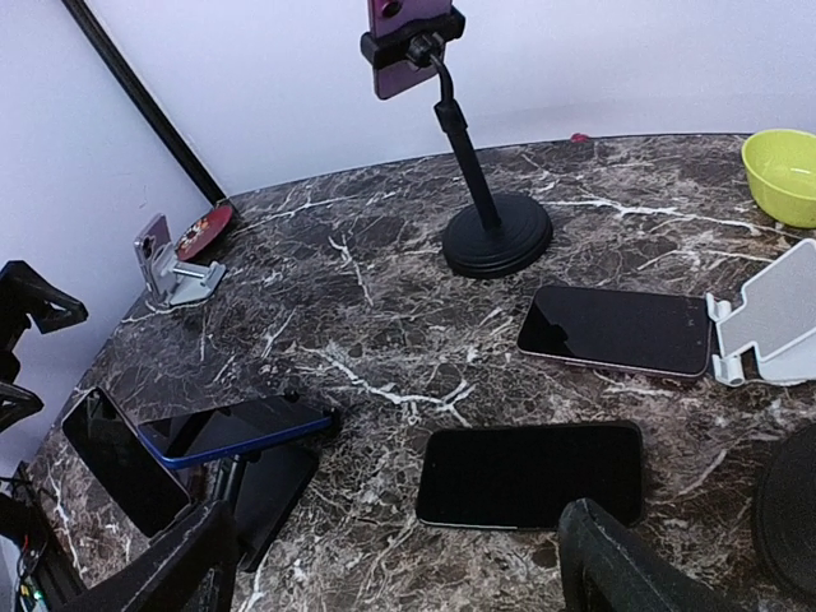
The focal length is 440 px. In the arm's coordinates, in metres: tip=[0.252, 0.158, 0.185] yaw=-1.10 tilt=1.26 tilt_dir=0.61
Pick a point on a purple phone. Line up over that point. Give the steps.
Purple phone: at (389, 15)
Spot straight below the gripper: (519, 597)
Offset right in the image ≈ 0.020 m, ignoring height (the point only appears left of the landing spot because of the viewpoint)
Offset up in the image ≈ 0.299 m
Image right, in the arm's axes = (cos(yaw), sin(yaw)) = (cos(-1.10), sin(-1.10)) = (0.454, -0.891)
Image up, in the arm's axes = (-sin(yaw), cos(yaw)) = (0.891, 0.454)
Move = offset right · image right + offset up · image up = 0.020 · (0.454, -0.891) + 0.299 · (0.891, 0.454) = (0.275, 0.118) m
New position = tip + move = (0.252, 0.158) + (0.275, 0.118) = (0.527, 0.276) m
Length of the move = √(0.275² + 0.118²) = 0.299 m
Lined up already (within 0.02 m)? 0.299 ≥ 0.02, so no
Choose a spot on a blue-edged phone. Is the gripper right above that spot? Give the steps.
Blue-edged phone: at (185, 440)
Spot straight below the gripper: (519, 597)
Offset right in the image ≈ -0.193 m
Offset up in the image ≈ 0.095 m
Image right, in the arm's axes = (cos(yaw), sin(yaw)) = (cos(-1.10), sin(-1.10)) = (0.454, -0.891)
Image up, in the arm's axes = (-sin(yaw), cos(yaw)) = (0.891, 0.454)
Move = offset right · image right + offset up · image up = -0.193 · (0.454, -0.891) + 0.095 · (0.891, 0.454) = (-0.003, 0.215) m
New position = tip + move = (0.252, 0.158) + (-0.003, 0.215) = (0.249, 0.373) m
Length of the move = √((-0.003)² + 0.215²) = 0.215 m
Lined up (within 0.02 m)? 0.215 ≥ 0.02, so no
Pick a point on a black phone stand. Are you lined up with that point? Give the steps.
Black phone stand: at (500, 235)
Spot straight below the gripper: (519, 597)
Offset right in the image ≈ 0.036 m, ignoring height (the point only appears left of the landing spot because of the viewpoint)
Offset up in the image ≈ 0.303 m
Image right, in the arm's axes = (cos(yaw), sin(yaw)) = (cos(-1.10), sin(-1.10)) = (0.454, -0.891)
Image up, in the arm's axes = (-sin(yaw), cos(yaw)) = (0.891, 0.454)
Move = offset right · image right + offset up · image up = 0.036 · (0.454, -0.891) + 0.303 · (0.891, 0.454) = (0.286, 0.105) m
New position = tip + move = (0.252, 0.158) + (0.286, 0.105) = (0.538, 0.263) m
Length of the move = √(0.286² + 0.105²) = 0.305 m
Lined up (within 0.02 m)? 0.305 ≥ 0.02, so no
